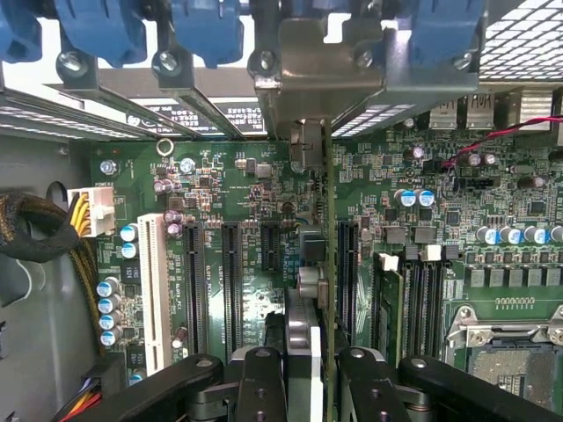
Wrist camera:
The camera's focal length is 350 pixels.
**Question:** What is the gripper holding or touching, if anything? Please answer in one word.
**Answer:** Card

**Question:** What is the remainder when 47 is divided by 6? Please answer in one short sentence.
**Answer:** The remainder is 5.

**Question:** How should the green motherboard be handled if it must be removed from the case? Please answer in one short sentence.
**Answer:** It should be held by its edges, with the power disconnected and precautions taken against static discharge.

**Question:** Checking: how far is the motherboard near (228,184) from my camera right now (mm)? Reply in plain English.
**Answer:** Approximately 182 mm.

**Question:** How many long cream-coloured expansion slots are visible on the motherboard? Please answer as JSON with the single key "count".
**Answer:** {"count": 1}

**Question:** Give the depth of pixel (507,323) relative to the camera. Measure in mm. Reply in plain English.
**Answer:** I'd estimate 189 mm.

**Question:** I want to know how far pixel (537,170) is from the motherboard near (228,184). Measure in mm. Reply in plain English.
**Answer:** Close to 165 mm.

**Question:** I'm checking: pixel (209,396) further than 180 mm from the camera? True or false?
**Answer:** false

